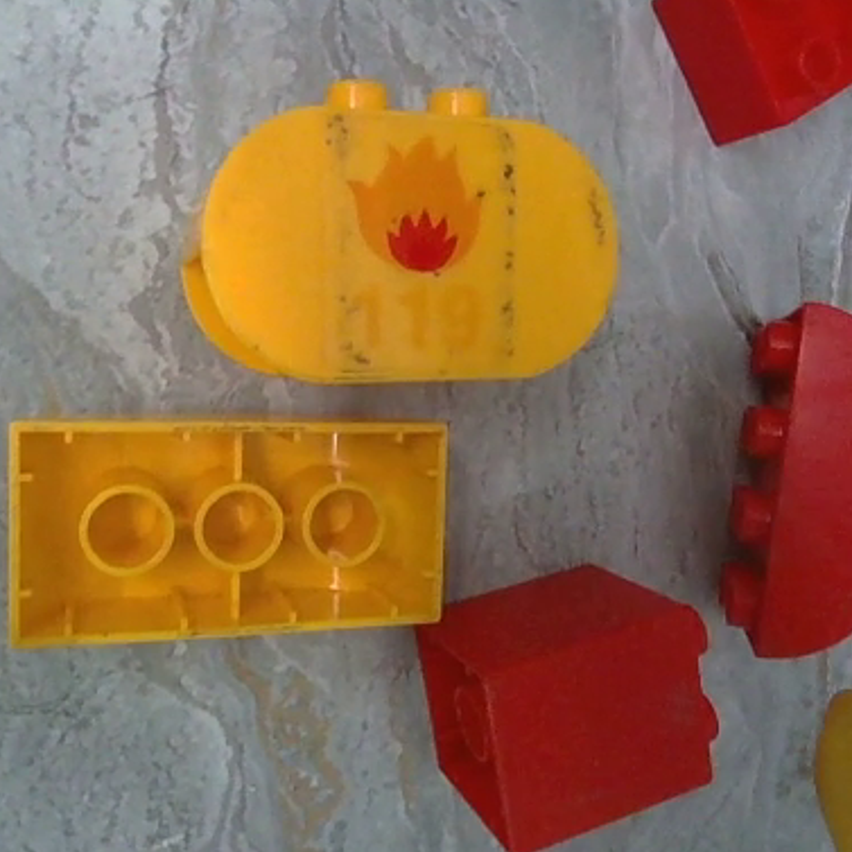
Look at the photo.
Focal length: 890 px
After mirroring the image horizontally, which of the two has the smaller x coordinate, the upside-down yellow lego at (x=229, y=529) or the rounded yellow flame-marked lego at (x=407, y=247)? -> the rounded yellow flame-marked lego
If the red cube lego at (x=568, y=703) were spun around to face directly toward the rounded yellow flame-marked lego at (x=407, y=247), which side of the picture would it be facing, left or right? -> left
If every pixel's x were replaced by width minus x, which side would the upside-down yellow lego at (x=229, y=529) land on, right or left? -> right
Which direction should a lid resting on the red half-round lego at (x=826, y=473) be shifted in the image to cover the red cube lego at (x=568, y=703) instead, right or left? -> left
